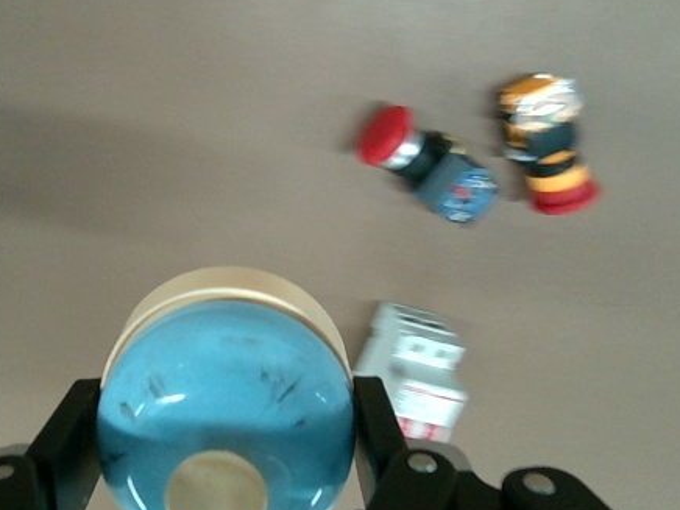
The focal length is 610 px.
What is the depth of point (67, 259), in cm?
36.6
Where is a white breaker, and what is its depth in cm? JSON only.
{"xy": [417, 368], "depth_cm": 35.4}
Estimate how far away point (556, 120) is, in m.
0.333
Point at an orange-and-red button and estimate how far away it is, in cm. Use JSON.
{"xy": [545, 162], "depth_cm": 34.3}
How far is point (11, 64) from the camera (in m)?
0.325
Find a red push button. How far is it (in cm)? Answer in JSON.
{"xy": [426, 162], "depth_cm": 33.3}
